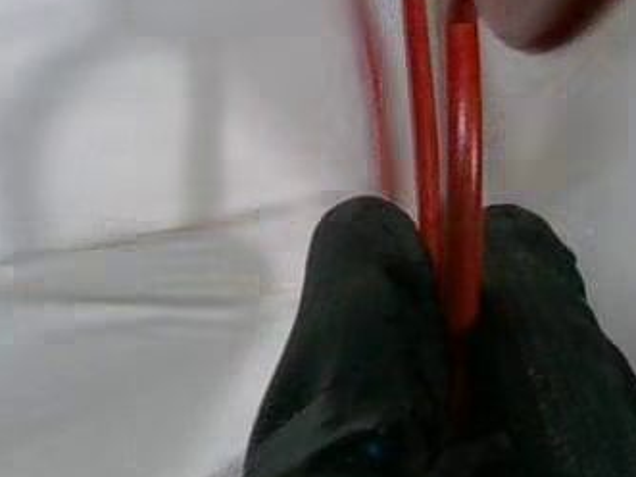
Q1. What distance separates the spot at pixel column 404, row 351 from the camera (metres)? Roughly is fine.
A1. 0.07 m

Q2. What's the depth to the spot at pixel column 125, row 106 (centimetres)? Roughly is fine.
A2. 17 cm

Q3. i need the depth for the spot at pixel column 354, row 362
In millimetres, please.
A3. 67 mm

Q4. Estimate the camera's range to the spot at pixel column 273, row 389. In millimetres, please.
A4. 71 mm

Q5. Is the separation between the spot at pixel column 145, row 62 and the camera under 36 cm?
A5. yes

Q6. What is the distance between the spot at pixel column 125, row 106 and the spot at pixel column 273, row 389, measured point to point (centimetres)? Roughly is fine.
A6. 11 cm

